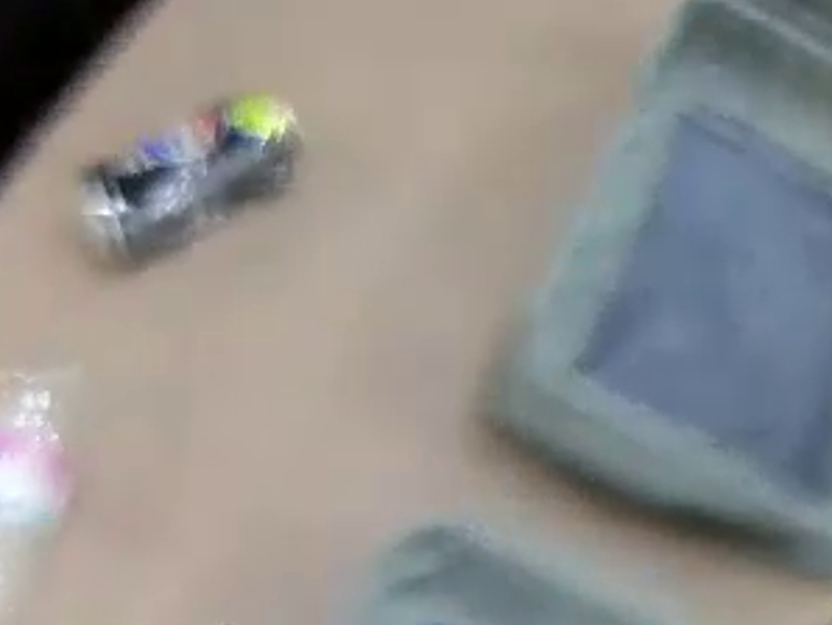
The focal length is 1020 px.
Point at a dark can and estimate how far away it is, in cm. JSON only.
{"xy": [221, 160], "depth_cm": 49.2}
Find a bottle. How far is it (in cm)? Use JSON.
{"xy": [4, 489], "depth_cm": 42.0}
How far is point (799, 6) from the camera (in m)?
0.626
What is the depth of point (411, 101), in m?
0.575
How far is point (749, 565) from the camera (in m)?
0.508
